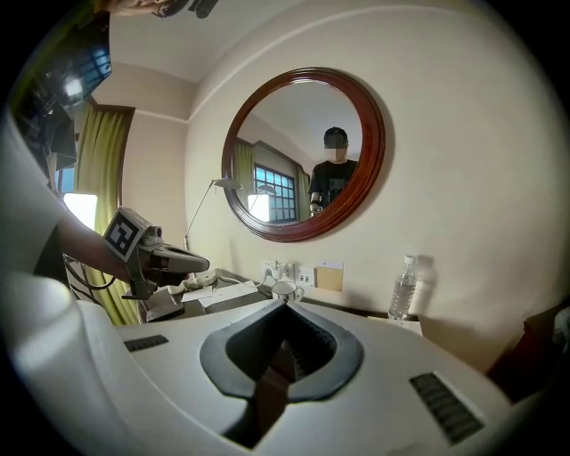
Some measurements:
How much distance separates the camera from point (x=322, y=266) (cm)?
48.6cm

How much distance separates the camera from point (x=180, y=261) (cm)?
19.5cm

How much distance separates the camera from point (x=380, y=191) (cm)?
35.1cm

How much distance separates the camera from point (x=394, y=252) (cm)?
34.8cm

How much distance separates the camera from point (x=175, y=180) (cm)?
105.7cm

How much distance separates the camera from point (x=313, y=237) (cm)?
47.8cm

